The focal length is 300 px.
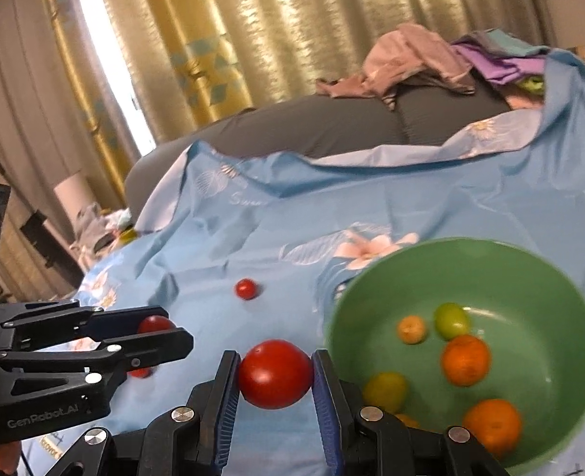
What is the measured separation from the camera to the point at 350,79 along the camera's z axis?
0.682 m

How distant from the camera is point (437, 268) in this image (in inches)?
9.67

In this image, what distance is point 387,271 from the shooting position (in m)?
0.243

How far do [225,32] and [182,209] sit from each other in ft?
2.469

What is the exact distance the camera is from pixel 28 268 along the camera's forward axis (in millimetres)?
1478

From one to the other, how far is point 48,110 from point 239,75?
96.3 cm

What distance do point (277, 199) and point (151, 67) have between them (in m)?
0.838

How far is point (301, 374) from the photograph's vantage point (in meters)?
0.105

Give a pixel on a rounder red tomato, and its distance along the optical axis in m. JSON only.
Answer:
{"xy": [275, 376], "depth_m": 0.101}

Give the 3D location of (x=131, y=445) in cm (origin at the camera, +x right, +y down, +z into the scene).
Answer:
(-4.3, 5.4, 5.6)

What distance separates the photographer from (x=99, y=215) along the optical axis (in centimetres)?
80.5

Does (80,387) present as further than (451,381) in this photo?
No

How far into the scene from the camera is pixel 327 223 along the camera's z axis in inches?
19.04

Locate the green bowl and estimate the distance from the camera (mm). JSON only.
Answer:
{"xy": [470, 244], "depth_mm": 231}

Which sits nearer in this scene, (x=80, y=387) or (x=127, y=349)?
(x=80, y=387)

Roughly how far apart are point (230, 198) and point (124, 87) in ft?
2.627

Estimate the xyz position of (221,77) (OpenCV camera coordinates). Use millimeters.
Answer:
(-252, -614, 983)

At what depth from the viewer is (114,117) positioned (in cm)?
97.1
